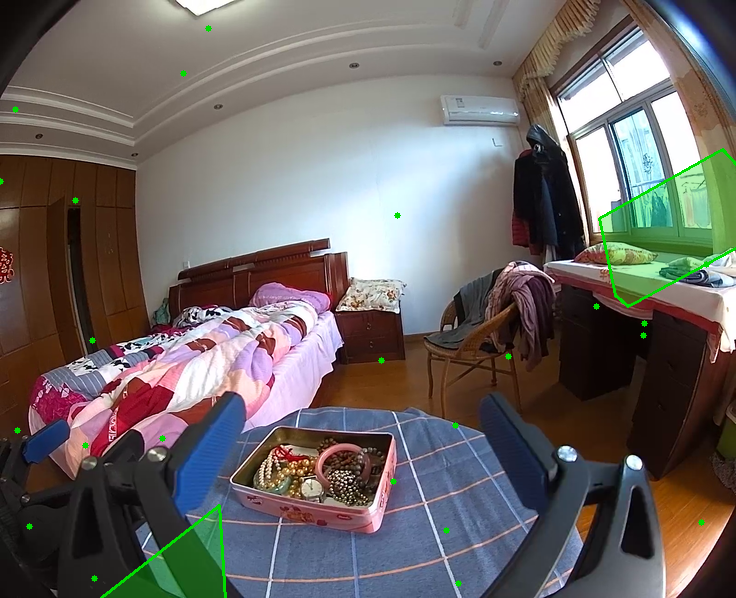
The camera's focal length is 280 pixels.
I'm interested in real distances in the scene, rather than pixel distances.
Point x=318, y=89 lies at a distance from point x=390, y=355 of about 2.8 meters.
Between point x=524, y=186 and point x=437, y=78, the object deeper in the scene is point x=437, y=78.
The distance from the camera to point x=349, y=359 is 2.4 meters.
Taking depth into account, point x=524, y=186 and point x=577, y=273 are 1.1 meters apart.
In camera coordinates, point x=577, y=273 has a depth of 1.1 meters.
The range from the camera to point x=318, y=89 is 2.3 meters.
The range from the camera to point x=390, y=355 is 2.3 meters.
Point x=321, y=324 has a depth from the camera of 2.0 meters.
